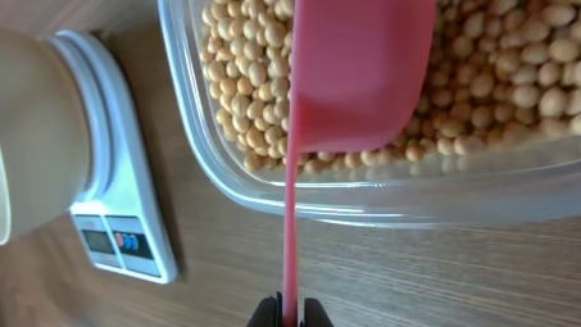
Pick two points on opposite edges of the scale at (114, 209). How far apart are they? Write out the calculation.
Physical size ≈ 21.5 cm
Edge pixels: (68, 31), (133, 276)
Apparent size = sqrt((133 - 68)^2 + (276 - 31)^2) = 253 px
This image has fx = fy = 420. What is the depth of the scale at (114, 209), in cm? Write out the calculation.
Distance from the camera = focal length * physical size / apparent size = 420 * 21.5 / 253 = 35.7 cm
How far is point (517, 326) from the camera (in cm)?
17.0
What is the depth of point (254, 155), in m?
0.160
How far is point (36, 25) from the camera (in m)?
0.434
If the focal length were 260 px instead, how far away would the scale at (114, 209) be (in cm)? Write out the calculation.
Distance from the camera = focal length * physical size / apparent size = 260 * 21.5 / 253 = 22.1 cm
